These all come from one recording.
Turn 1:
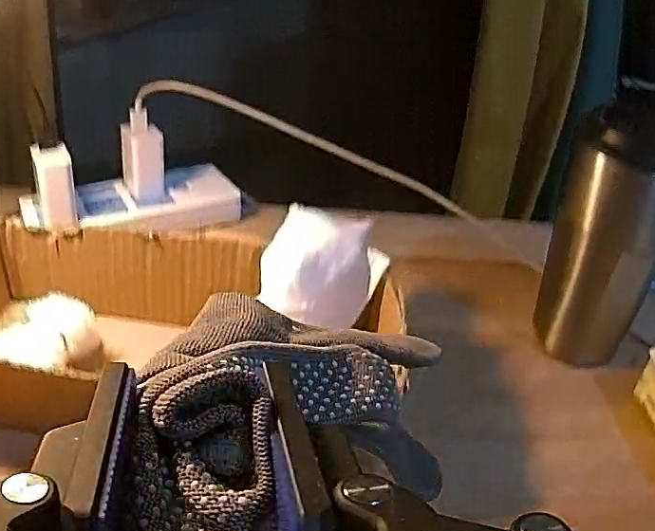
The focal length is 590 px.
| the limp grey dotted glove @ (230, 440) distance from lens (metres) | 0.11 |
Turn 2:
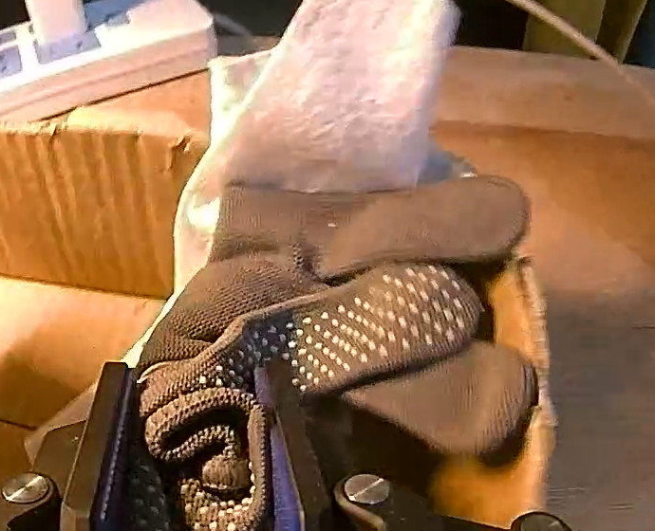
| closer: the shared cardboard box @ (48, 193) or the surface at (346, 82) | surface at (346, 82) |
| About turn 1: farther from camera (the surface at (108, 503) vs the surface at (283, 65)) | surface at (283, 65) |
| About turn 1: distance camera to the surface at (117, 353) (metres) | 0.35 |
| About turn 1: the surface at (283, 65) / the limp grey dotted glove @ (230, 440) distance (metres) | 0.82 |
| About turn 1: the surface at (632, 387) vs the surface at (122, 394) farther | surface at (632, 387) |
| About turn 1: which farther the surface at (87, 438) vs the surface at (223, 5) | surface at (223, 5) |
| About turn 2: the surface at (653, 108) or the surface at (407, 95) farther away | surface at (653, 108) |
